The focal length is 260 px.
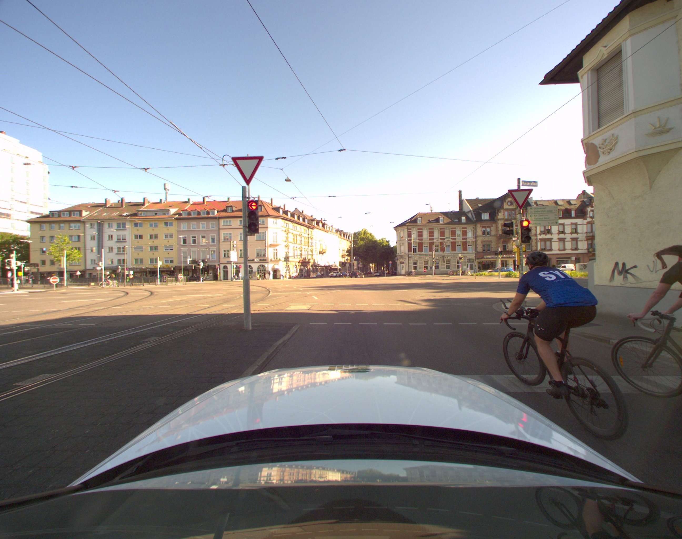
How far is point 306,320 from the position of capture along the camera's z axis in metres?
7.37

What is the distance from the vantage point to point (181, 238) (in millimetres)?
58654

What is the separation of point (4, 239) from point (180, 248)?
165ft

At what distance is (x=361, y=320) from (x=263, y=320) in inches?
111

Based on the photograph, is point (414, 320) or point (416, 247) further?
point (416, 247)

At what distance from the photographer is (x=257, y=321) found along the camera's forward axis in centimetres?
721

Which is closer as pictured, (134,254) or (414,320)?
(414,320)

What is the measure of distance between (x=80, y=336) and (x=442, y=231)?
59.5 metres

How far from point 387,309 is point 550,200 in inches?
2783

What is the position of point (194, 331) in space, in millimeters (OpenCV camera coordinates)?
(-3619, 1506, 6107)

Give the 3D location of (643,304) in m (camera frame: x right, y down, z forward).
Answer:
(3.43, 0.42, 2.94)

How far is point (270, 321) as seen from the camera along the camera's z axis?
720 centimetres

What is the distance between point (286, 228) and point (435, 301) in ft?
180

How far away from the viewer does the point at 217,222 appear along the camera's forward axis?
58.3m

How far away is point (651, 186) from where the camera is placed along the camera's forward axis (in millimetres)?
6096

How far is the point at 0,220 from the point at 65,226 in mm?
35529

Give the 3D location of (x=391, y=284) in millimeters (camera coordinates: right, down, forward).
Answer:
(4030, 1449, 22504)

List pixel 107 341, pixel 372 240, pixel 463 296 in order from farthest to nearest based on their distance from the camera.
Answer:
pixel 372 240, pixel 463 296, pixel 107 341

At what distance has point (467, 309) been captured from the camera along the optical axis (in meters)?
9.18

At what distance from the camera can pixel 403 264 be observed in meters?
58.7

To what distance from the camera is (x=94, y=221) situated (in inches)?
2311

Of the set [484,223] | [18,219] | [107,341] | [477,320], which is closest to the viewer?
[107,341]

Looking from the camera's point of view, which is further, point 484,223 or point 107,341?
point 484,223
